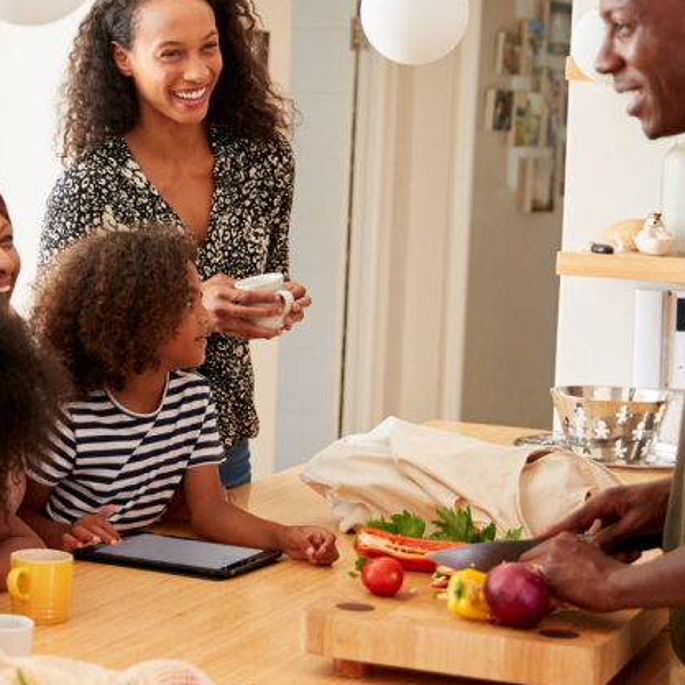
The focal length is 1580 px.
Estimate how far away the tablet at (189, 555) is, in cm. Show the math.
Edge pixels: (73, 553), (281, 555)
Physical size ≈ 26.8 cm
Size in pixels = √((281 − 73)² + (555 − 553)²) = 208 px
Distance = focal length × physical size / size in pixels = 1580 × 26.8 / 208 = 203.6 cm
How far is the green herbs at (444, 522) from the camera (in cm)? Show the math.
Edge pixels: (369, 527), (519, 528)
Physical size ≈ 19.2 cm
Size in pixels = √((519 − 369)² + (528 − 527)²) = 150 px
Distance = focal length × physical size / size in pixels = 1580 × 19.2 / 150 = 202.2 cm
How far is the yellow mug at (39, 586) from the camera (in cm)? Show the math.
Edge pixels: (41, 548), (40, 625)
Physical size ≈ 8.6 cm
Size in pixels = √((41 − 40)² + (625 − 548)²) = 77 px
Distance = focal length × physical size / size in pixels = 1580 × 8.6 / 77 = 176.5 cm
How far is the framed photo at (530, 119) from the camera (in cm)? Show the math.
Edge pixels: (530, 91), (527, 146)
Physical size ≈ 22.6 cm
Size in pixels = √((530 − 527)² + (146 − 91)²) = 55 px
Distance = focal length × physical size / size in pixels = 1580 × 22.6 / 55 = 649.2 cm
